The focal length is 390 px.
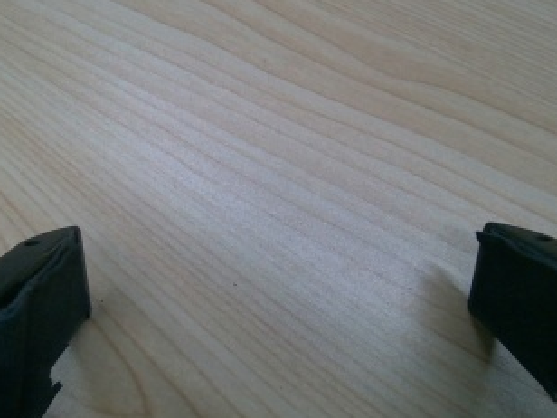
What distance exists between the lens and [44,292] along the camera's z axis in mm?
62

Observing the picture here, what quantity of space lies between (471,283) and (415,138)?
4.5 centimetres

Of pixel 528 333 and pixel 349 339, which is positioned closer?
pixel 528 333

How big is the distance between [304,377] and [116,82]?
0.343ft

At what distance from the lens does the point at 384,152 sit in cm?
11.8

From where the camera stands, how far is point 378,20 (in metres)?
0.145

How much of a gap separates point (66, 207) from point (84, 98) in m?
0.039

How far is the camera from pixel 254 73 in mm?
130

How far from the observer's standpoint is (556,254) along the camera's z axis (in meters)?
0.070

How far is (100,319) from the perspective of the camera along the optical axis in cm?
9.0

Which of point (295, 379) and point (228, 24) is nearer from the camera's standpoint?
point (295, 379)

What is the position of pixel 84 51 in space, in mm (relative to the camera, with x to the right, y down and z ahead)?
(-67, -54, 129)

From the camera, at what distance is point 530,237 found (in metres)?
0.077

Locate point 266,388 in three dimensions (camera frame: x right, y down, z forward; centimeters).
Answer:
(-0.3, 4.0, 8.7)

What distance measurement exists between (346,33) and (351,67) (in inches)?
0.66

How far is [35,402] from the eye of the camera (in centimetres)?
6.1

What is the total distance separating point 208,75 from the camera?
5.03 inches

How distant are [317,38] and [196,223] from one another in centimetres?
8.1

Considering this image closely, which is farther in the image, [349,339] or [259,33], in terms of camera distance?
[259,33]

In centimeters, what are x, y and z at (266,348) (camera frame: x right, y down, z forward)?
(-0.3, 3.2, 9.1)

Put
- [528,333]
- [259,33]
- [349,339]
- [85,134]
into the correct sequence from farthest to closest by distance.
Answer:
[259,33] → [85,134] → [349,339] → [528,333]

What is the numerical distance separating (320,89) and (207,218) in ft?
0.188

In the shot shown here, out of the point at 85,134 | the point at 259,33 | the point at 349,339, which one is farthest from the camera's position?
the point at 259,33
